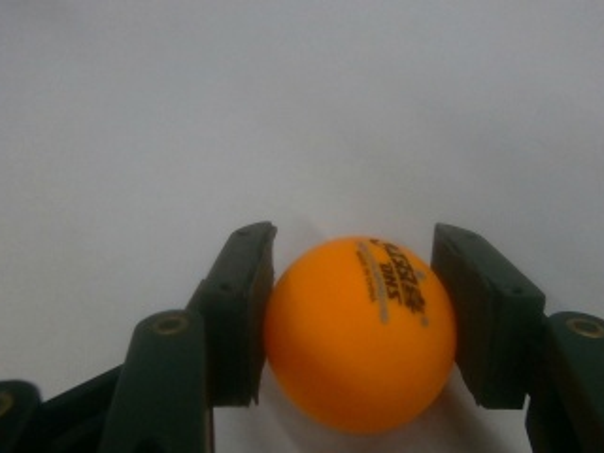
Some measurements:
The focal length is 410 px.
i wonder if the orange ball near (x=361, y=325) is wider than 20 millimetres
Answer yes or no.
yes
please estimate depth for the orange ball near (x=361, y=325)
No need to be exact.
roughly 60 millimetres
